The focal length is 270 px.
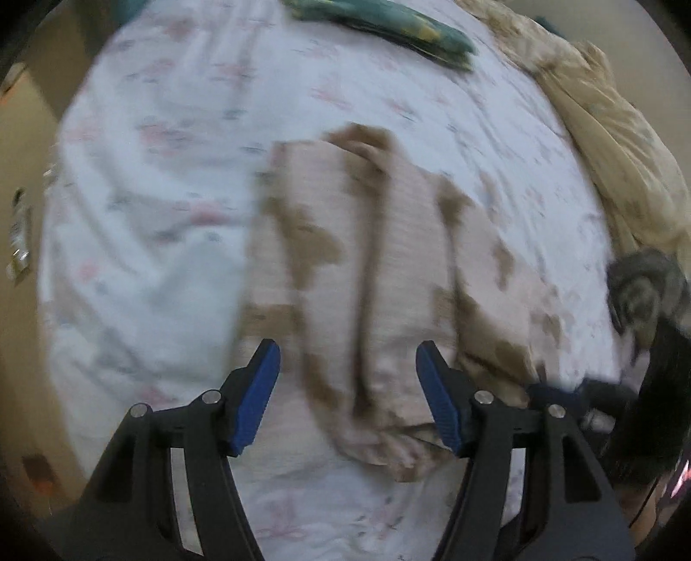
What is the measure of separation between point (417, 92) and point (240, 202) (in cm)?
24.9

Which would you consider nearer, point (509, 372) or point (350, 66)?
point (509, 372)

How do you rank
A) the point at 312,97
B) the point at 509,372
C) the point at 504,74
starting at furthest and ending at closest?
1. the point at 504,74
2. the point at 312,97
3. the point at 509,372

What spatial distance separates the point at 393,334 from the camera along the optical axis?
5.86 inches

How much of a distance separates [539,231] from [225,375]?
14.94 inches

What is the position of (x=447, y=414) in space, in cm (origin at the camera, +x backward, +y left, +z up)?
(-7.3, -3.2, -4.4)

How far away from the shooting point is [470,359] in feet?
0.570

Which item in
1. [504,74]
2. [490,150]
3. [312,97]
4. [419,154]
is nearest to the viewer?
[312,97]

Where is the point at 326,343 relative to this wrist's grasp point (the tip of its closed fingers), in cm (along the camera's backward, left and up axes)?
(-1.9, 1.2, -0.3)

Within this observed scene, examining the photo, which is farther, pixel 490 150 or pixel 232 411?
pixel 490 150

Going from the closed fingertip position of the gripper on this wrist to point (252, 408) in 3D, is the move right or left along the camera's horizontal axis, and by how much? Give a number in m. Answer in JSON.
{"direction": "left", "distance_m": 0.031}

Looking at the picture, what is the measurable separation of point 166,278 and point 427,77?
0.369 m

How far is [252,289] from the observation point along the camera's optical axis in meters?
0.152

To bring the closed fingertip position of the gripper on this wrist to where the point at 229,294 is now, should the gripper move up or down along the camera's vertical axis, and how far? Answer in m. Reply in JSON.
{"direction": "up", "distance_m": 0.025}

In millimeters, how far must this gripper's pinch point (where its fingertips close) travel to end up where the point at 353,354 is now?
23

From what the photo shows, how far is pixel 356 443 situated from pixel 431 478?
9.1 cm

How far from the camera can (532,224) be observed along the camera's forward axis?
0.921 ft

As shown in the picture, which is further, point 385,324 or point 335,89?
point 335,89

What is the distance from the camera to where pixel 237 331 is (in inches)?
5.78

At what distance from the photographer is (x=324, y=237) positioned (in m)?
0.156

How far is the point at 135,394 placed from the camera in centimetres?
10.9

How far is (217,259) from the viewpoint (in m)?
0.148

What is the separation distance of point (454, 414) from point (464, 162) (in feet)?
0.894

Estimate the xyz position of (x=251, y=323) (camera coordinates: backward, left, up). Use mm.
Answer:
(-147, 56, -27)

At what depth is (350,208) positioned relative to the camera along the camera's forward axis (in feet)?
0.543

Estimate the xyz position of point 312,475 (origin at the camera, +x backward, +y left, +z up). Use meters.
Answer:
(-0.141, 0.023, -0.133)

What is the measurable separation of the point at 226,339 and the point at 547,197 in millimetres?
439
